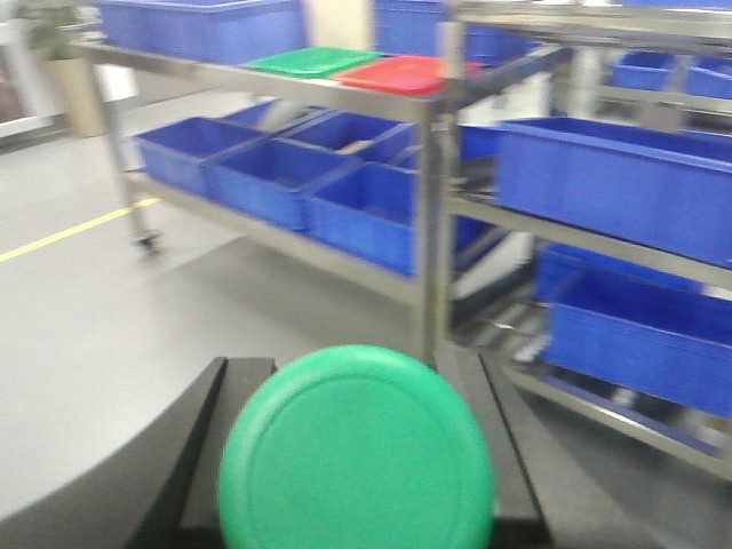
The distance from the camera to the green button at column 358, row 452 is 0.08 m.
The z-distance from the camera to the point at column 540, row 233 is 1.14 m.
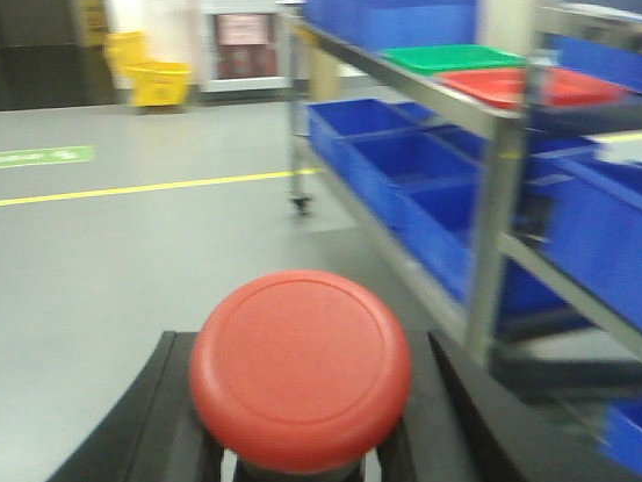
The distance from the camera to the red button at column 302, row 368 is 0.09 m.
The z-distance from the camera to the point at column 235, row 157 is 3.30 m.
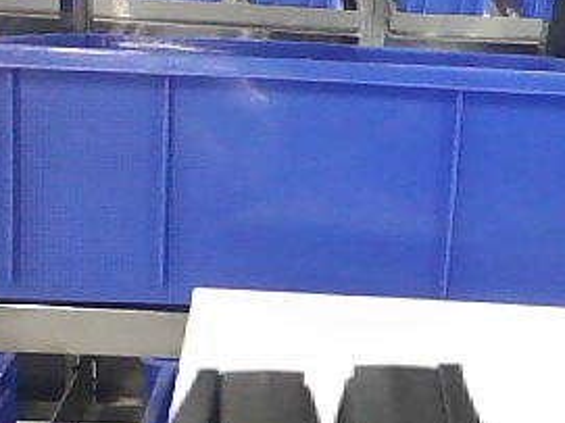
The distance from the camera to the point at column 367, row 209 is 0.68 m.
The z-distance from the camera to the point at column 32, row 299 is 0.71 m.
